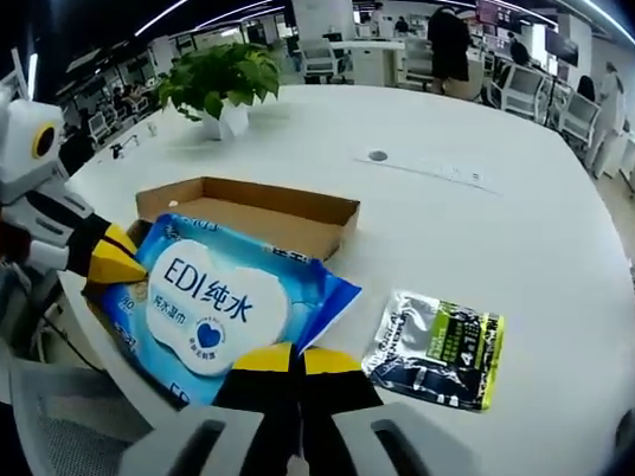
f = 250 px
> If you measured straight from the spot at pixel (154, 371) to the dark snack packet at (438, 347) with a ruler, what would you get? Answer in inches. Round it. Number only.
11
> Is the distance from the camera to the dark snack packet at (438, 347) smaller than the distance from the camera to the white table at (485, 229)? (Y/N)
Y
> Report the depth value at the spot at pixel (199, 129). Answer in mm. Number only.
798
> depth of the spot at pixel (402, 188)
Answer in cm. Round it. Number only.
42
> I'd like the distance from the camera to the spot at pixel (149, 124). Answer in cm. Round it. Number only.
89
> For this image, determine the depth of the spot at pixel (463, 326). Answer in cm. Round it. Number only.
24
